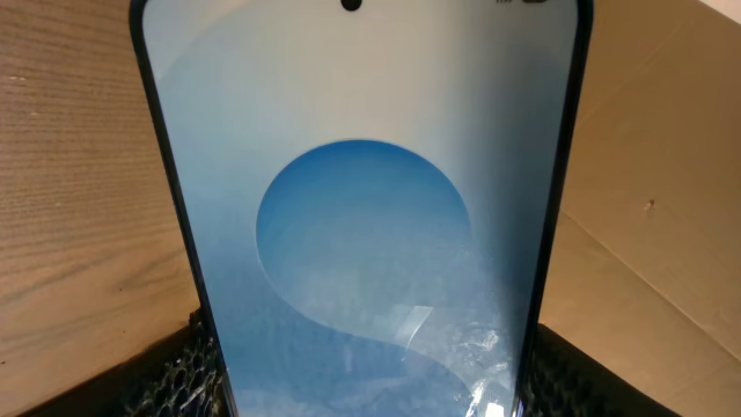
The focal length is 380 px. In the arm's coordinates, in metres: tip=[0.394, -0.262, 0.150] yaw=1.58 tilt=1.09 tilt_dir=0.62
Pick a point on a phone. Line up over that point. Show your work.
Phone: at (364, 119)
Spot straight below the gripper: (369, 342)
Error right in the image ≈ 0.029 m
Error up in the image ≈ 0.040 m
Image right, in the arm's axes = (cos(yaw), sin(yaw)) = (cos(1.58), sin(1.58)) = (-0.009, 1.000)
Image up, in the arm's axes = (-sin(yaw), cos(yaw)) = (-1.000, -0.009)
Move = error right × image right + error up × image up = 0.029 × (-0.009, 1.000) + 0.040 × (-1.000, -0.009) = (-0.040, 0.029) m
Target = tip + move = (0.394, -0.262) + (-0.040, 0.029) = (0.354, -0.233) m
Distance to move = √((-0.040)² + 0.029²) = 0.049 m
Already lined up (within 0.02 m)? 0.049 ≥ 0.02, so no
